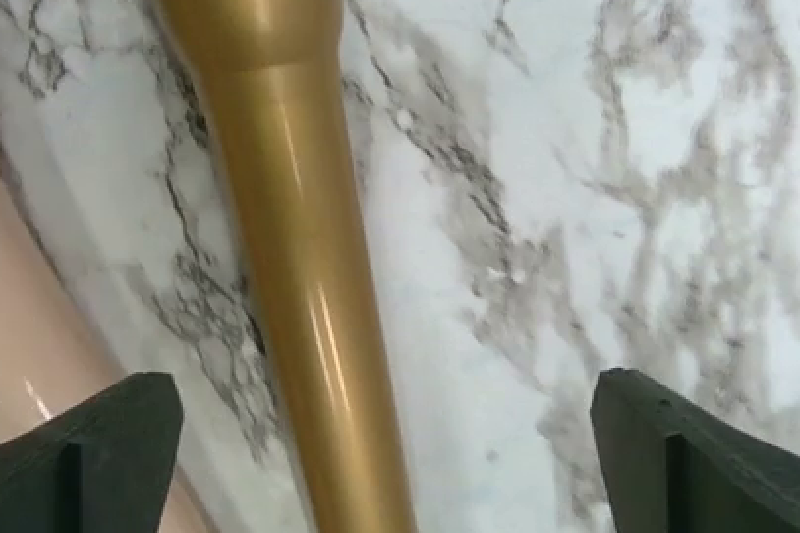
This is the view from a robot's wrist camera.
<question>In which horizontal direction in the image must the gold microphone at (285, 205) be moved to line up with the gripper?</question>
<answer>Right</answer>
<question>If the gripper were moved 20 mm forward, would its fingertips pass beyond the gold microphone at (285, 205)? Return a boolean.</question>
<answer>False</answer>
